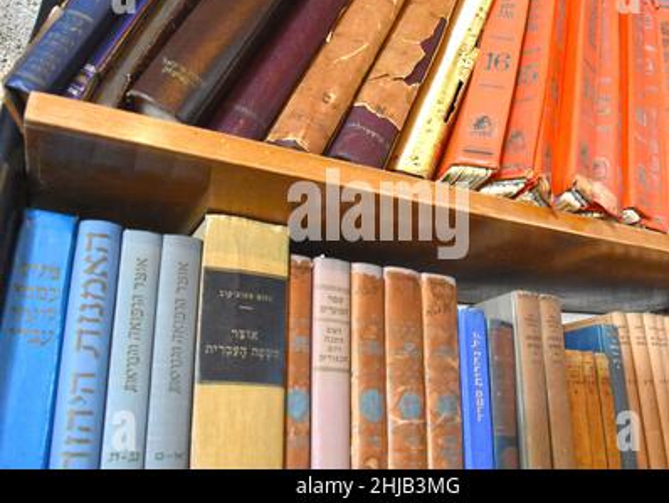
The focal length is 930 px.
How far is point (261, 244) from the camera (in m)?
0.916
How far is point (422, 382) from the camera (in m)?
0.950
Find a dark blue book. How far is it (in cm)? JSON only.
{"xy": [476, 391], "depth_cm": 98.1}
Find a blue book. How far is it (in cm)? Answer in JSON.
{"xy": [86, 349], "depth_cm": 82.9}
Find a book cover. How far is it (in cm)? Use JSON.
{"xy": [241, 347], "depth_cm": 86.6}
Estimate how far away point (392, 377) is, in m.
0.936
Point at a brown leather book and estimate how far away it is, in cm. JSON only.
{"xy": [298, 362], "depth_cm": 90.0}
